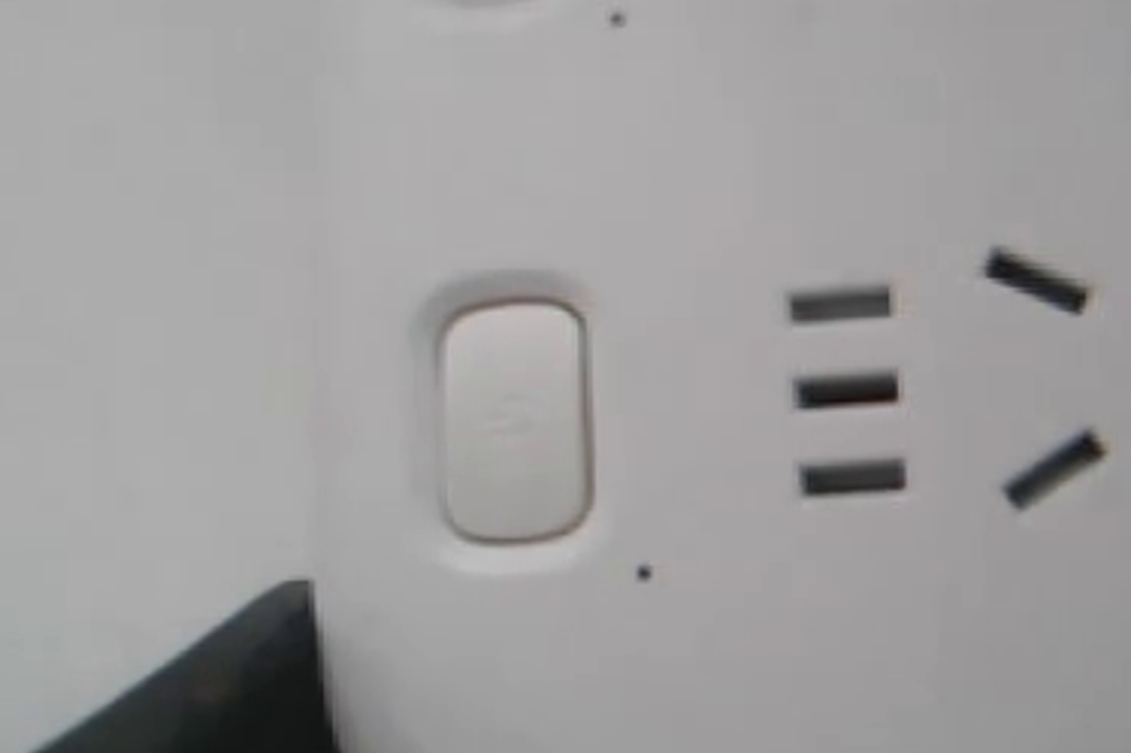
Which way must the strip at <796, 83> move to reach the switch at <512, 415>, left or right?
left
Going by the picture alone, is the switch at <512, 415> up or down from the strip at <796, 83>? One word.
down
Is the switch at <512, 415> too wide for the jaws at an opening of 0.9 inches? Write 1 for yes and 0 for no.
0
